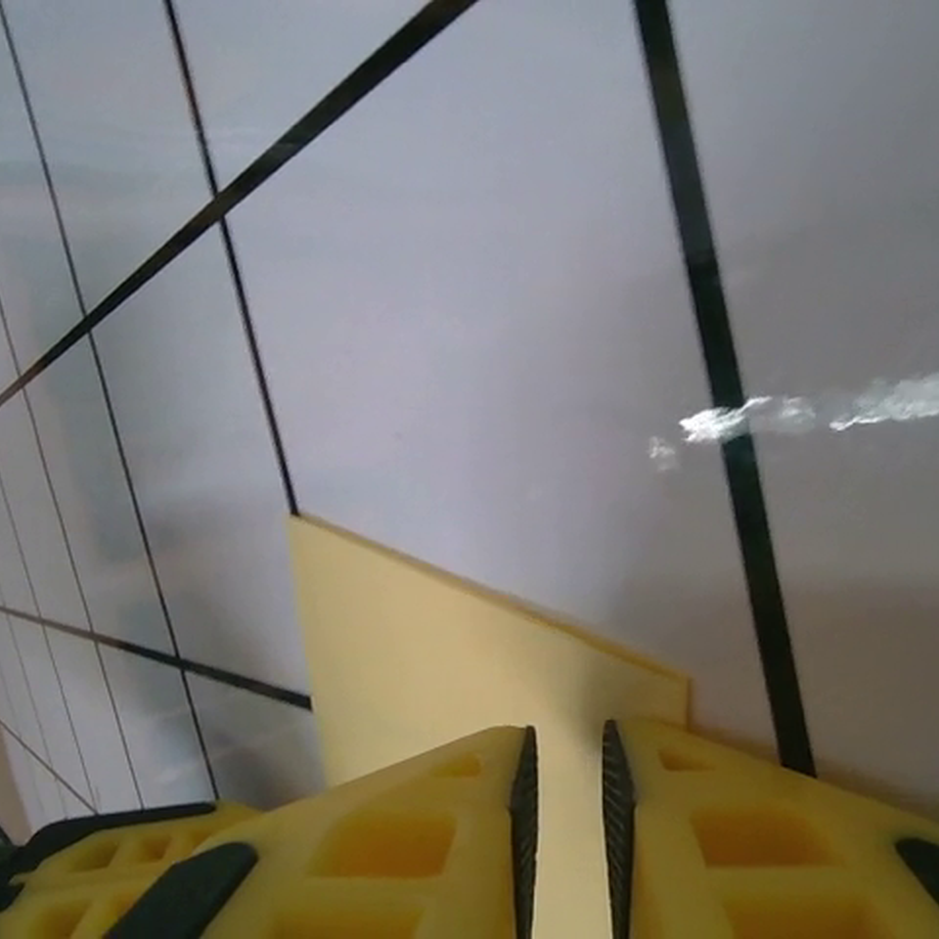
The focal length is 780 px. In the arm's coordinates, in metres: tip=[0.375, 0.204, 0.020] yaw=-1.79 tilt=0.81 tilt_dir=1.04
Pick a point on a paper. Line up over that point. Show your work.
Paper: at (441, 668)
Spot straight below the gripper: (613, 737)
Offset right in the picture: about -0.036 m
Offset up in the picture: about -0.003 m
Picture right, in the arm's axes = (cos(yaw), sin(yaw)) = (cos(-1.79), sin(-1.79)) = (-0.217, -0.976)
Picture up, in the arm's axes = (-sin(yaw), cos(yaw)) = (0.976, -0.217)
Move = offset right * picture right + offset up * picture up = -0.036 * (-0.217, -0.976) + (-0.003) * (0.976, -0.217) = (0.005, 0.036) m
New position = tip + move = (0.375, 0.204) + (0.005, 0.036) = (0.380, 0.240) m
Distance to move = sqrt(0.005^2 + 0.036^2) = 0.036 m
Lined up before moving (within 0.02 m)? 0.036 >= 0.02, so no
